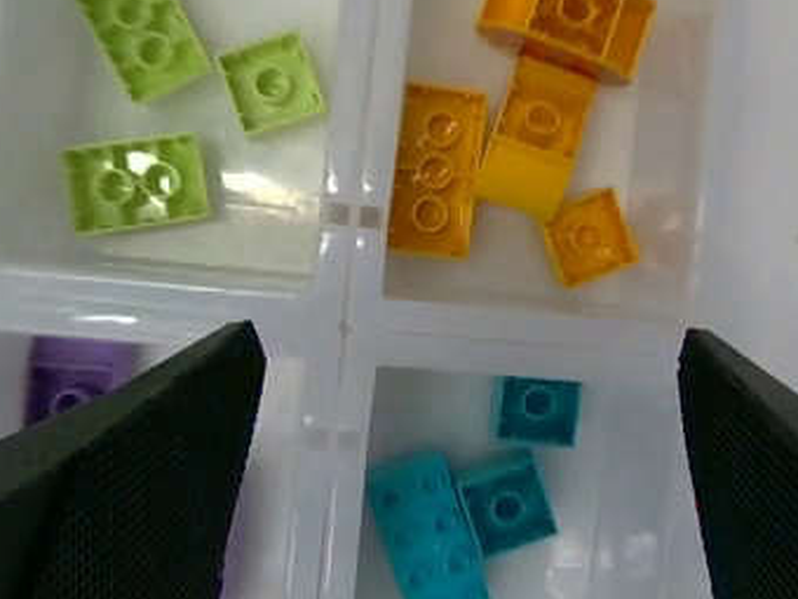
Prompt: On the image's horizontal axis, does the lime green lego located at (134, 12) fall left or right of the lime green brick located at (268, 73)?
A) right B) left
Response: B

Prompt: Is the lime green brick located at (268, 73) narrow enough to fit between fingers with a 0.02 metres opening?
A) Yes B) No
Response: B

